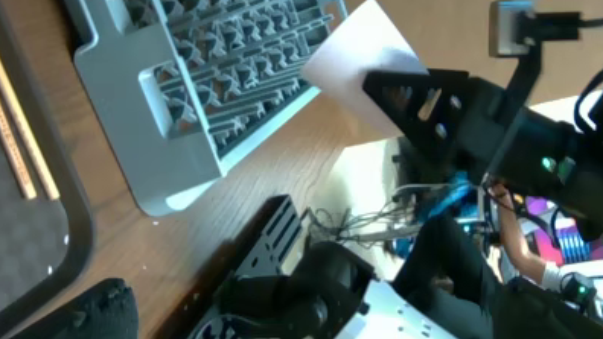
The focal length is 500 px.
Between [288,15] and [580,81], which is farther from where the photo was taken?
[580,81]

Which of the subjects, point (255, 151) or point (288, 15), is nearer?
point (255, 151)

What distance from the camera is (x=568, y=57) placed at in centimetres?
81.4

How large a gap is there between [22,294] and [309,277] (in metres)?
0.227

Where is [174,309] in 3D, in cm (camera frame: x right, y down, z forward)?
(-12.3, 13.5, 49.5)

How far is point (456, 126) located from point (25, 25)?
0.345 metres

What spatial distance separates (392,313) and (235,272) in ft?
0.604

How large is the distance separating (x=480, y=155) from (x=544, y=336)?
0.850 feet

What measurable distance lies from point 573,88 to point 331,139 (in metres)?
0.436

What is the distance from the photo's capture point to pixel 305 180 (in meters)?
0.807

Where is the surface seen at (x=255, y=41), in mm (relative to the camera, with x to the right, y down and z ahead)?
(-63, -175, 666)

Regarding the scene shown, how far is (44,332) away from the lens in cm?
7.3

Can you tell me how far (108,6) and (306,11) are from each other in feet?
1.507

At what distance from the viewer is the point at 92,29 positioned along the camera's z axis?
408 millimetres

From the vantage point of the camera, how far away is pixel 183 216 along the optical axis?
0.530 m

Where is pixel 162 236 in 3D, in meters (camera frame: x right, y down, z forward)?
(-0.136, 0.065, 0.496)

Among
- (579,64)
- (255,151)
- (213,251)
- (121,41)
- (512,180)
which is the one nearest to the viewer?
(512,180)

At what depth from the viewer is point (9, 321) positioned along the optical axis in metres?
0.349

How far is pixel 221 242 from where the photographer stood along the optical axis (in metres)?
0.580

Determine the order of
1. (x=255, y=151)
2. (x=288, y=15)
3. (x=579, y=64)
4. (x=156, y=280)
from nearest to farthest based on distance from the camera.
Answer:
(x=156, y=280), (x=255, y=151), (x=288, y=15), (x=579, y=64)

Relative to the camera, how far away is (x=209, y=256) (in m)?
0.556

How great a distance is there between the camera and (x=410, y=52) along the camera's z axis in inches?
13.66

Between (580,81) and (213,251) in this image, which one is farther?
(580,81)
